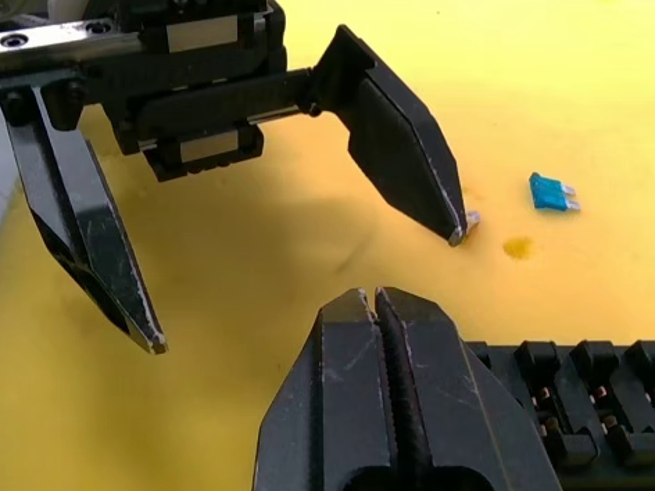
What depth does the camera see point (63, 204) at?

It's 120 mm away.

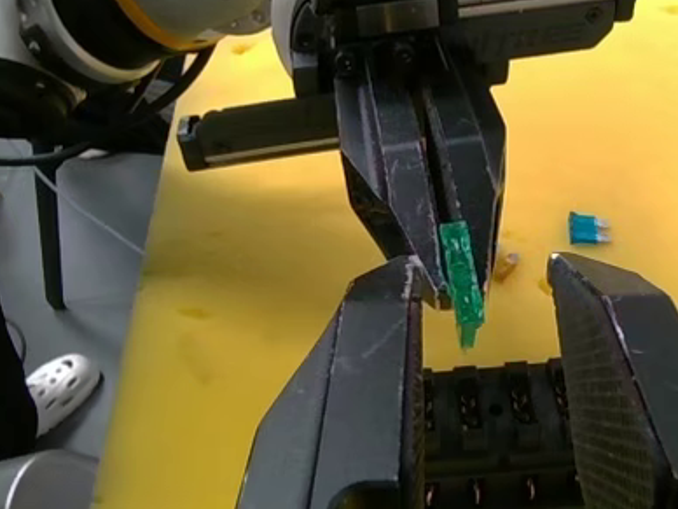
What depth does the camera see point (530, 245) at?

It's 310 mm away.

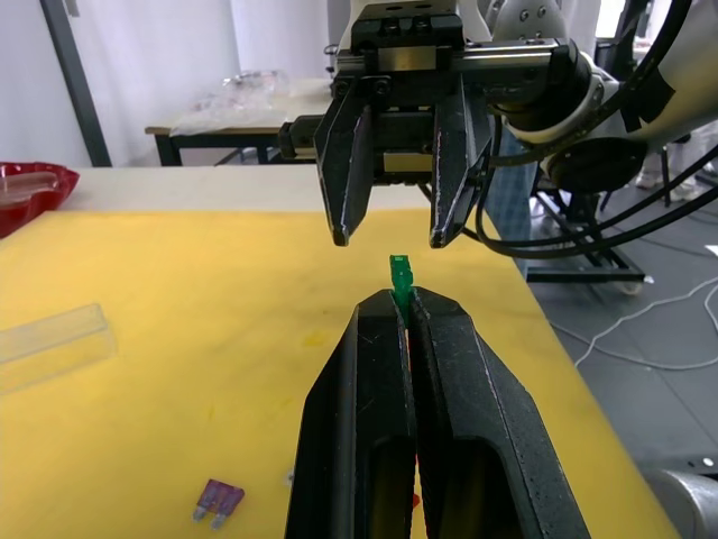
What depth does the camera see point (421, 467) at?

It's 67 mm away.

